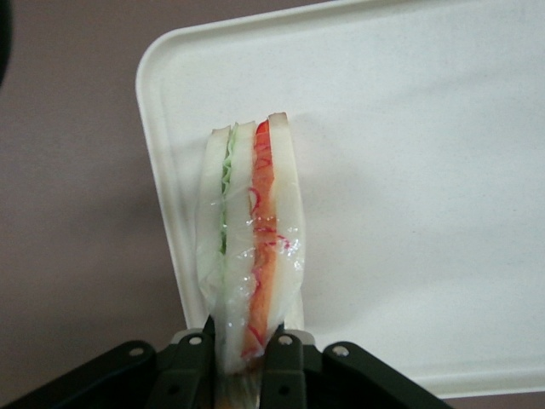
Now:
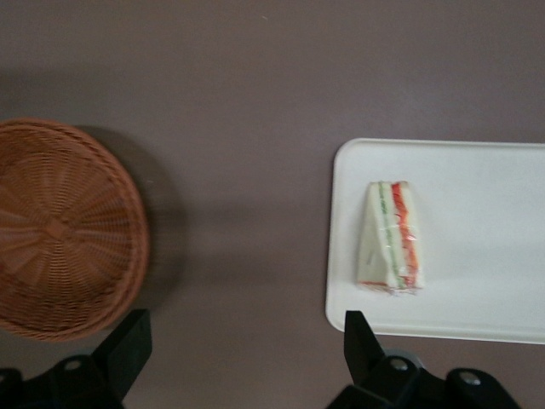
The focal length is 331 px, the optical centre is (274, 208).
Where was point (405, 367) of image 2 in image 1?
on the gripper
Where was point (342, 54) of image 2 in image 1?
out of view
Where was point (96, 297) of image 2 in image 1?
out of view
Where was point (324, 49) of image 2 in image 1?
out of view
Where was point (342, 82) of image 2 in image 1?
out of view
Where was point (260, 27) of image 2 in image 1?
out of view
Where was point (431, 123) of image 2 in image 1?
out of view
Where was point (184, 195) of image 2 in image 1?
out of view
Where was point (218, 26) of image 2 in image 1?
out of view
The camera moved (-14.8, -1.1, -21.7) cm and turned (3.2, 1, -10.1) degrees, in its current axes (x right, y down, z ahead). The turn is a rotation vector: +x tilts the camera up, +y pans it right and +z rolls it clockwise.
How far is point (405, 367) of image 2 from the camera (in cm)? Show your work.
Same point in image 1: it moves with the camera, so can't triangulate
Depth ≈ 10.1 cm
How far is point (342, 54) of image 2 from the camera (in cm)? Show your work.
Same point in image 1: out of view, so can't triangulate
Depth ≈ 41.7 cm
